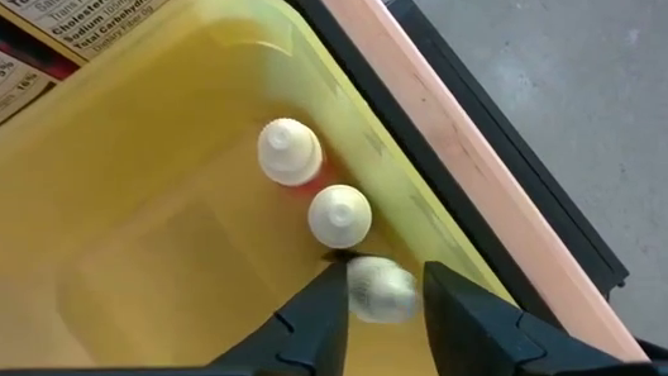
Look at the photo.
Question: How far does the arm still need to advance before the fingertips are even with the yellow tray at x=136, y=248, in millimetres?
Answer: Something like 34 millimetres.

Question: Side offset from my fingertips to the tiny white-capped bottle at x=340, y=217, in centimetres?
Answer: About 1.4 centimetres to the left.

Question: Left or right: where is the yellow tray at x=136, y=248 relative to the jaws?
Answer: left

